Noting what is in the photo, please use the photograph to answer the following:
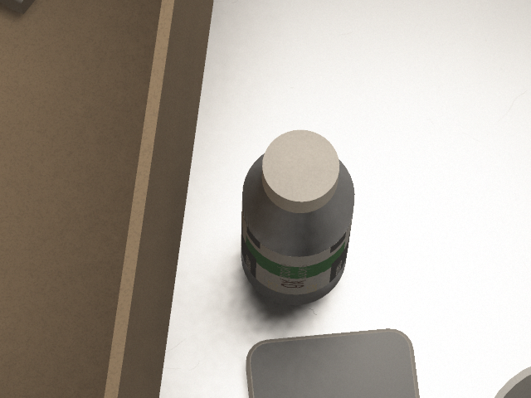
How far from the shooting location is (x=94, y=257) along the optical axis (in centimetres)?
105.7

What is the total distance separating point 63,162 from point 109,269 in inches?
2.10

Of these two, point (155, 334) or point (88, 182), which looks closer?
point (155, 334)

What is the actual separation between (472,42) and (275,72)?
89 mm

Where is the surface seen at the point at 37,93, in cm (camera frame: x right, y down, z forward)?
(-10.0, -4.6, 108.2)

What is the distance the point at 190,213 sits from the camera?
3.502 feet

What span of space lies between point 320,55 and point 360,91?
0.024 meters

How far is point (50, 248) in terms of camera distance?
1058 millimetres

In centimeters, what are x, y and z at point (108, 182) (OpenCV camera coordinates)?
(-6.8, -0.7, 106.9)

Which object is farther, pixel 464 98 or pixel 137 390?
pixel 464 98

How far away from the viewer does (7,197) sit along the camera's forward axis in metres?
1.065

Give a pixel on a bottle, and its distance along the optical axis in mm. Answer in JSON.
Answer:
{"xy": [296, 219], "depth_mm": 972}

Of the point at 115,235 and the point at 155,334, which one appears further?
the point at 115,235

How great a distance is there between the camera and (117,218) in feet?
3.487

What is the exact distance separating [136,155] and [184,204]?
3.3 centimetres

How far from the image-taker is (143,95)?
1.083 metres

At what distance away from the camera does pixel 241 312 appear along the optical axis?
1.052m

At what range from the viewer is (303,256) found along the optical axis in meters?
0.994
